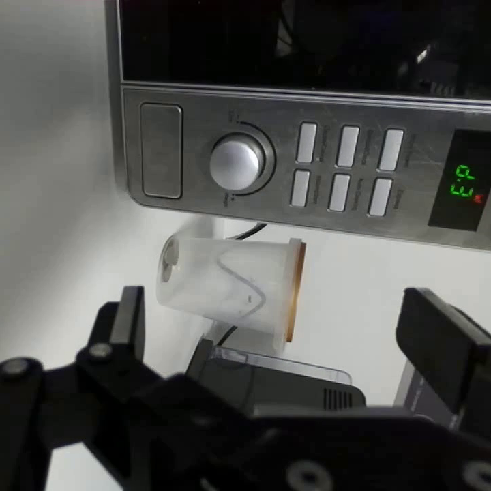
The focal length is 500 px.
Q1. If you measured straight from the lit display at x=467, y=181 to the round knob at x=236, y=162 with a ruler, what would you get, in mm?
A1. 116

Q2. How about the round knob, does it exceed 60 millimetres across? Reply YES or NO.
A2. NO

